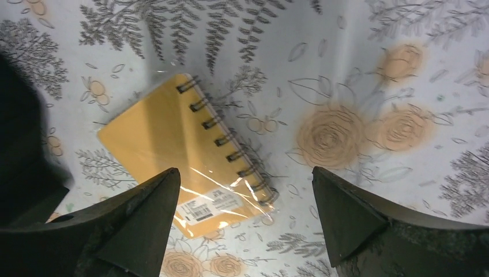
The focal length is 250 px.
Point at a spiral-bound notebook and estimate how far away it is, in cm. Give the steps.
Location: (168, 133)
Opposite edges: (142, 99), (228, 224)
Apparent size = √((228 - 142)² + (224 - 99)²) = 152 px
Real size ≈ 10.4 cm
Depth = focal length × real size / apparent size = 250 × 10.4 / 152 = 17.1 cm
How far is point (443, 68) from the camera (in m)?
0.13
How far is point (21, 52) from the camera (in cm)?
15.8
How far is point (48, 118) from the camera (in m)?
0.17
